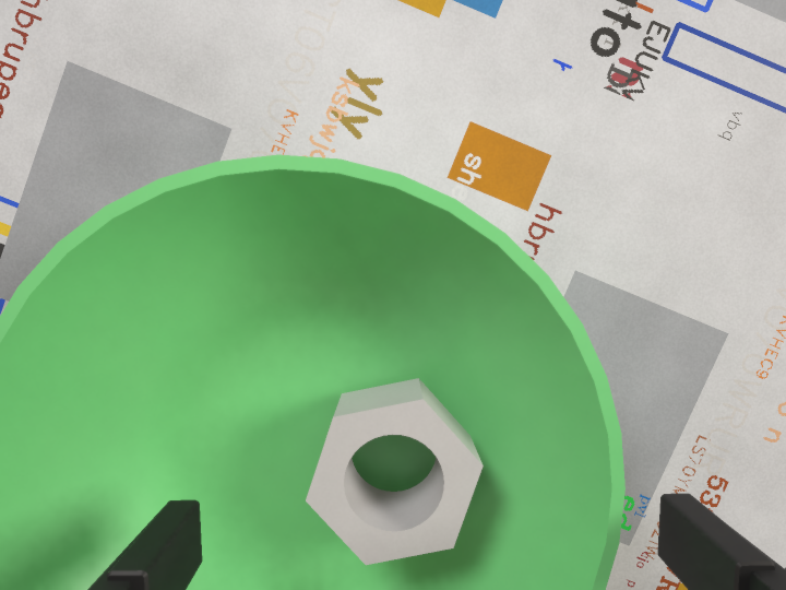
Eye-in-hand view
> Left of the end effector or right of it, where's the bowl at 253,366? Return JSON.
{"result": "left"}
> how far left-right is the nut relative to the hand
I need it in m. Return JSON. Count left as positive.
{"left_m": 0.007}
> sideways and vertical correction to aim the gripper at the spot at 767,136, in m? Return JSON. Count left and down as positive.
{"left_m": -0.098, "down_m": -0.097}
